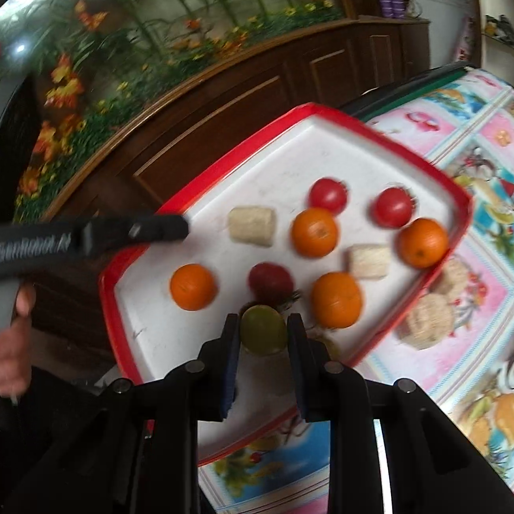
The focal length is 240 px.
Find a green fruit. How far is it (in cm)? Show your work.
Pixel: (263, 329)
Edges: (262, 305), (264, 356)
Size in pixels = √((264 - 262)² + (356 - 305)²) = 51 px
Physical size ≈ 2.5 cm
Distance = focal length × physical size / size in pixels = 240 × 2.5 / 51 = 11.8 cm
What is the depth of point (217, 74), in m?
0.626
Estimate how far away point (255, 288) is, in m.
0.157
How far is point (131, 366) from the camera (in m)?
0.158
